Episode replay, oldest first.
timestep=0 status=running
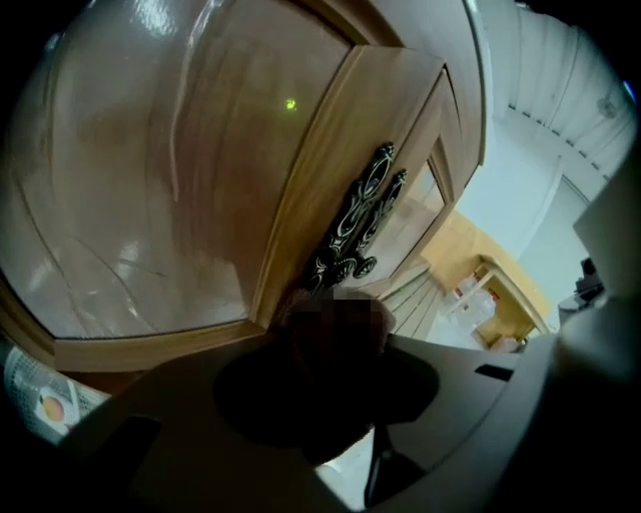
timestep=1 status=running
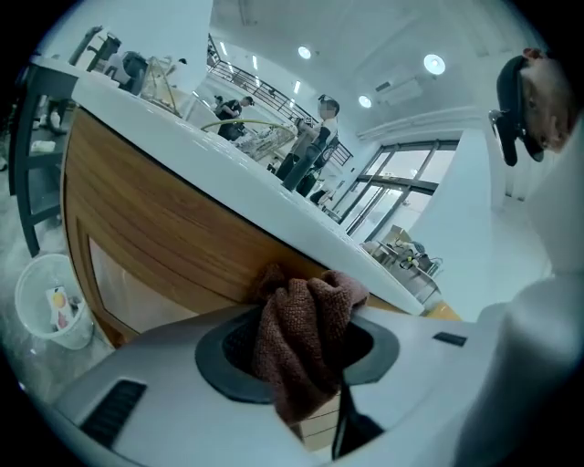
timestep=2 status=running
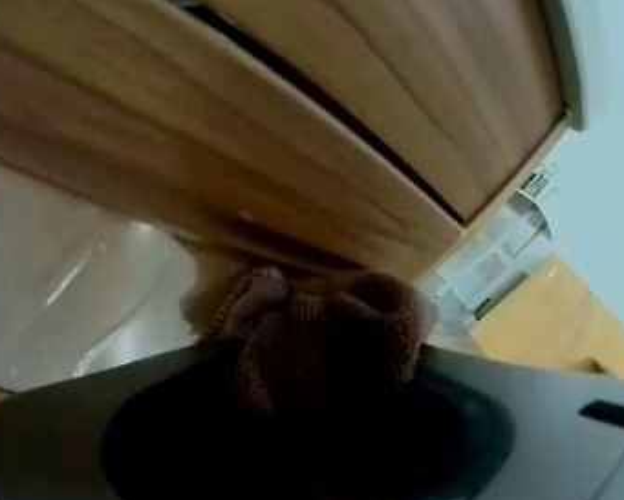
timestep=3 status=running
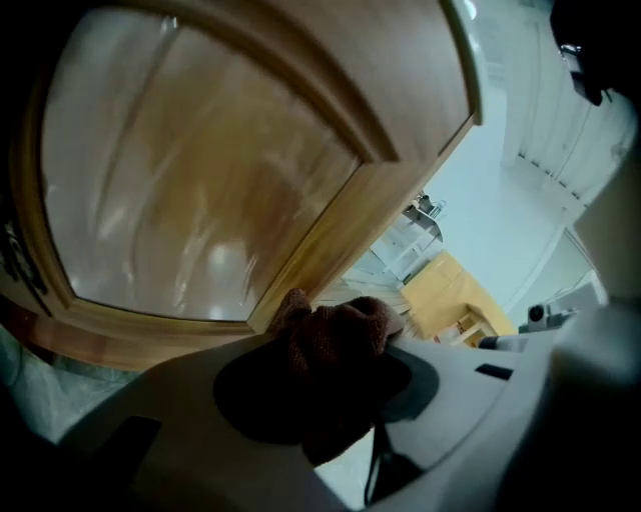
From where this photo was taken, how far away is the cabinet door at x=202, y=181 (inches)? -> The cabinet door at x=202, y=181 sits about 2.2 inches away.
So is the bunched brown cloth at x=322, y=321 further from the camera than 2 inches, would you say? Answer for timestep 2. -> yes
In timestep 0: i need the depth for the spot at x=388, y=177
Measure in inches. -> That's 3.3 inches.
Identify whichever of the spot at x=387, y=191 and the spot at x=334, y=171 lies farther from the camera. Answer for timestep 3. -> I think the spot at x=387, y=191.
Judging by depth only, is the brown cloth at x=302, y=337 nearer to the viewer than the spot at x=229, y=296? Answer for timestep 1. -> yes
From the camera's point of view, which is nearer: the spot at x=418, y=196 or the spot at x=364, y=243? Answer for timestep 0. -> Pretty sure it's the spot at x=364, y=243.
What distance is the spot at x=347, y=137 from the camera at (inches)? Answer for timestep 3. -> It's about 2.6 inches away.
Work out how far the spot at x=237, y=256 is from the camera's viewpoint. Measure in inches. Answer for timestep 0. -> Maybe 2.7 inches.
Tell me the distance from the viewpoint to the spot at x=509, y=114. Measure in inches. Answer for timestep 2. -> I'd estimate 3.2 inches.
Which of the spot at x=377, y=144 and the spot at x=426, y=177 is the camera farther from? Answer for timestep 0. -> I'd go with the spot at x=426, y=177.
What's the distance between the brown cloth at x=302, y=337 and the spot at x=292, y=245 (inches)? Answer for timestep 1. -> Approximately 2.4 inches.
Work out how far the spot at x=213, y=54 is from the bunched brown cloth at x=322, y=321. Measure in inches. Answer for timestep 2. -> They're about 3.3 inches apart.
